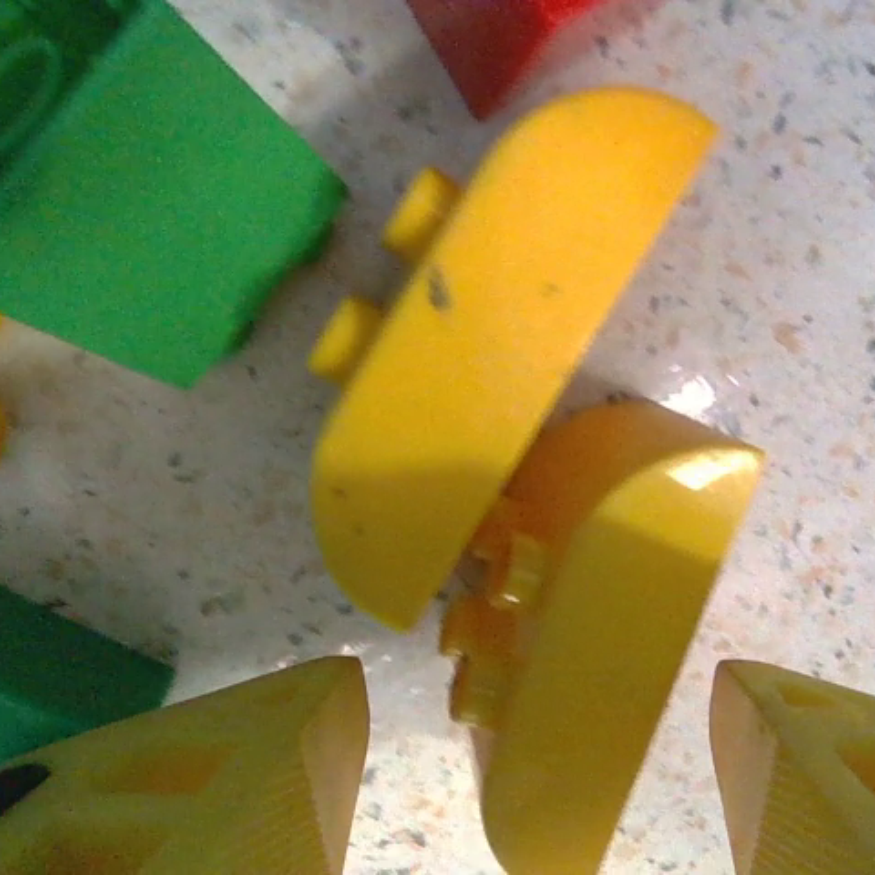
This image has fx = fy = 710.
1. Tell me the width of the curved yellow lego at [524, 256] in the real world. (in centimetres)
I'd estimate 1.9 centimeters.
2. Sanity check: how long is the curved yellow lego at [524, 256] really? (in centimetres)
close to 5.4 centimeters
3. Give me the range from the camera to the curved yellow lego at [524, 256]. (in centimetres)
Its depth is about 7.1 centimeters.
